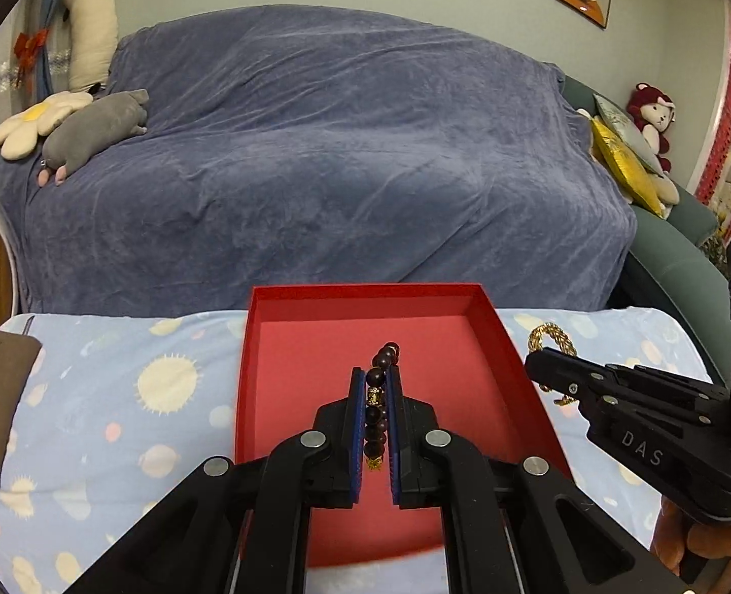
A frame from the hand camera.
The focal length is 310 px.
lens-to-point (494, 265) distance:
80.1 centimetres
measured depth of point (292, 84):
82.9 centimetres
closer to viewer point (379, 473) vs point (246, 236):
Point (379, 473)
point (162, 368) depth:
25.4 centimetres
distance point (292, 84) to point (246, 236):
56.4 centimetres
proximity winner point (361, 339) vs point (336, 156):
Point (361, 339)
